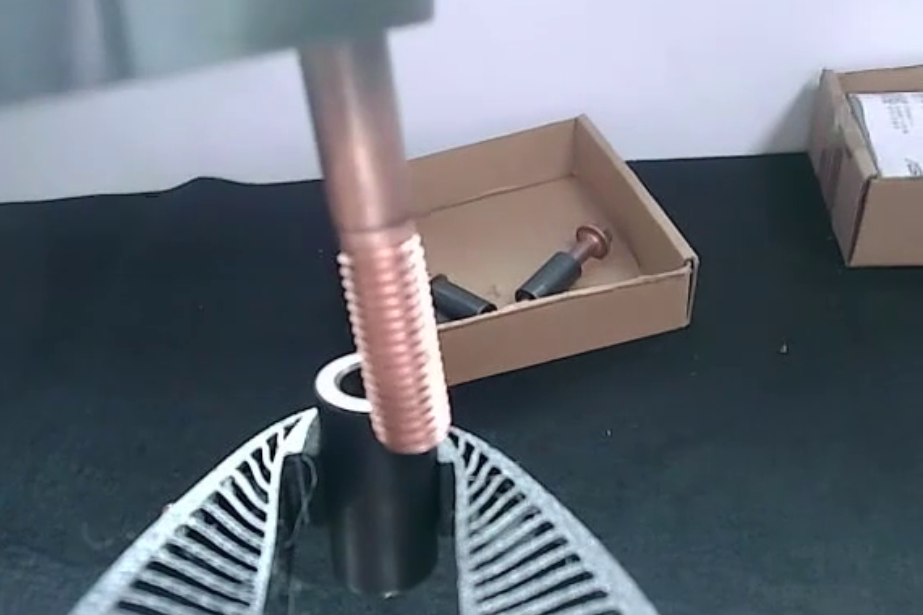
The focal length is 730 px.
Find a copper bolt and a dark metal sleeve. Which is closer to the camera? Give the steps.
Copper bolt: at (348, 81), depth ≈ 7.7 cm
Dark metal sleeve: at (378, 491), depth ≈ 11.2 cm
Depths: 7.7 < 11.2
Answer: copper bolt
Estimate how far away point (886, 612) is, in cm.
24.2
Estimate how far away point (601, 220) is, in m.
0.41
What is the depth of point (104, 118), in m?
0.52
